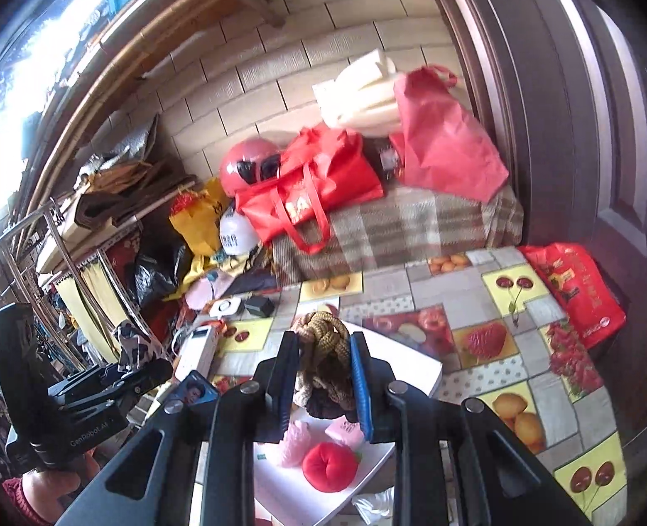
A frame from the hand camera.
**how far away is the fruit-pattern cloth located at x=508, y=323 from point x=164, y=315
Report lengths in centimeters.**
133.6 cm

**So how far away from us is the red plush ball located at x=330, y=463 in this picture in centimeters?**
23.5 cm

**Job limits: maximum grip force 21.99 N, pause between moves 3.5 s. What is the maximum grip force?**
21.99 N

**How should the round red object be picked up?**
Grip gently around its sides.

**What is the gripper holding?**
It appears to be holding a knotted brown and tan rope-like object between its jaws.

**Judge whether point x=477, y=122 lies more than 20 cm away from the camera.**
yep

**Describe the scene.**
A two-jawed black gripper reaches over a table covered with a fruit-print cloth, where a white tray holds pink and red rounded objects. Red bags sit on a plaid cloth against a tiled wall. A cluttered rack stands on the left, with another gripper and part of a person's hand nearby.

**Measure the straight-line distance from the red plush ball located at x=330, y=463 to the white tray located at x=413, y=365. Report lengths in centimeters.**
18.7 cm

